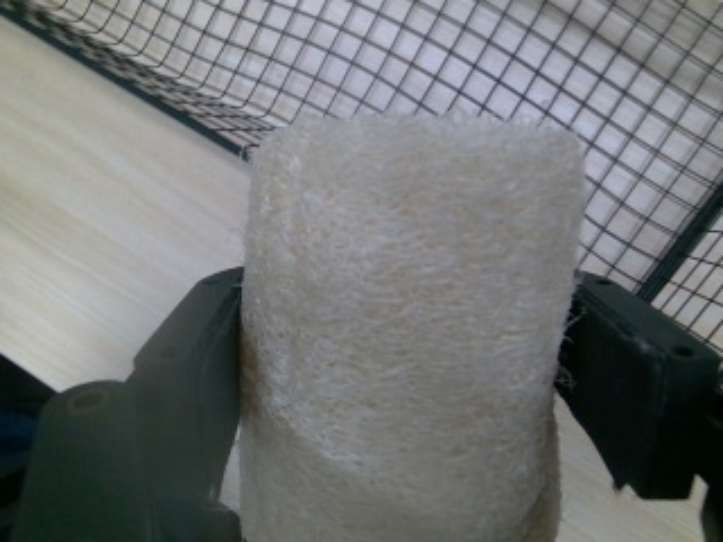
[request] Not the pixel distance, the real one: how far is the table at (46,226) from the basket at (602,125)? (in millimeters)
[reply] 304 mm
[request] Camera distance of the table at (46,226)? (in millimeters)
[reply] 286 mm
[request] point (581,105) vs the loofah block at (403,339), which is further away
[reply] point (581,105)
